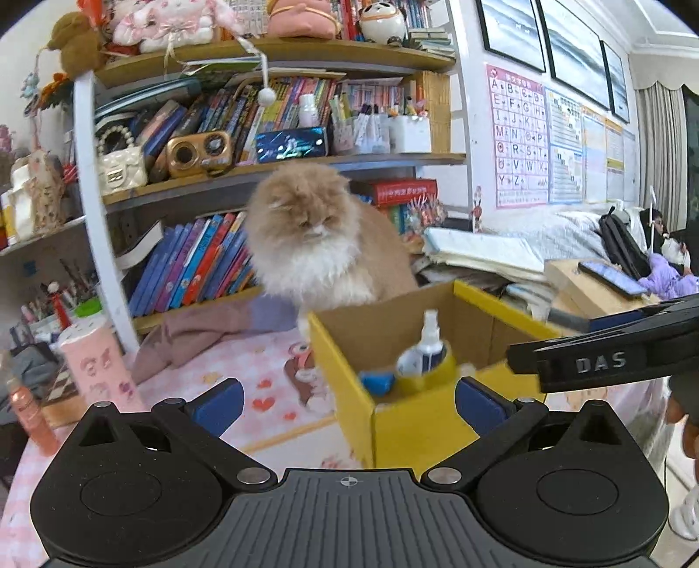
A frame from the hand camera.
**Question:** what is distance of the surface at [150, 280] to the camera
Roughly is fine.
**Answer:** 65 centimetres.

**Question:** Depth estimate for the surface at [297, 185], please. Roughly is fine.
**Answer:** 44 centimetres.

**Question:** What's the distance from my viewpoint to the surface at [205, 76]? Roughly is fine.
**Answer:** 51 centimetres.

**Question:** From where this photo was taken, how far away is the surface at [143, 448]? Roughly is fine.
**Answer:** 6 centimetres.

